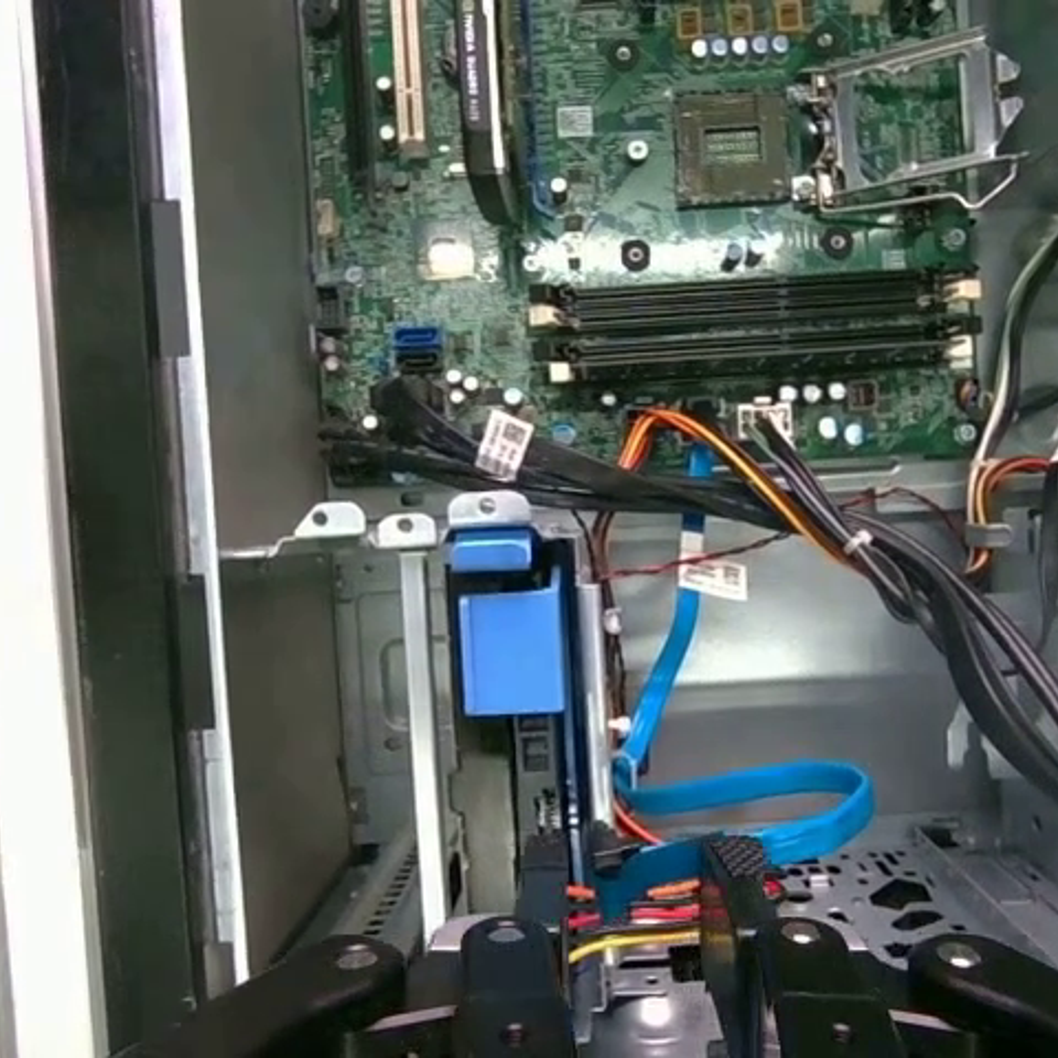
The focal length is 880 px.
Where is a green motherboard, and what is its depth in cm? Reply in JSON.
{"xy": [642, 258], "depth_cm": 32.6}
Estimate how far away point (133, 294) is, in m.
0.172
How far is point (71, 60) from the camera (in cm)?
17.1
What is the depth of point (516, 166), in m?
0.283
